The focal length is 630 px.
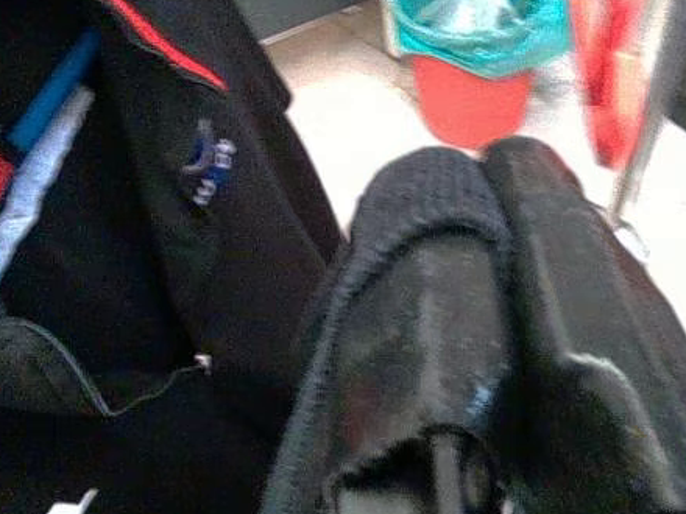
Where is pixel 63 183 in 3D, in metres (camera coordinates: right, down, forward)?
(-0.100, -0.027, 0.235)

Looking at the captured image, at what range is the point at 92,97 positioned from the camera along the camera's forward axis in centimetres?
24.2

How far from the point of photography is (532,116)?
1.094 meters

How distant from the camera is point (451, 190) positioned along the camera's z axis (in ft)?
0.223

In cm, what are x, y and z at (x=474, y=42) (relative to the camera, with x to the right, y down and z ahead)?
(18.0, -29.3, 83.0)

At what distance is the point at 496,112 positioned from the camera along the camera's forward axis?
0.948m

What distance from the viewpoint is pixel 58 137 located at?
0.750 feet

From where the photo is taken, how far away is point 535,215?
0.068 metres

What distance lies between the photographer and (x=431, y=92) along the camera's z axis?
3.161ft

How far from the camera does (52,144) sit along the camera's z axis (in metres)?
0.226

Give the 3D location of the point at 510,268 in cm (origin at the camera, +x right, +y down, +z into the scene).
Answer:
(1.7, 0.1, 6.4)

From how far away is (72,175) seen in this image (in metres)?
0.239
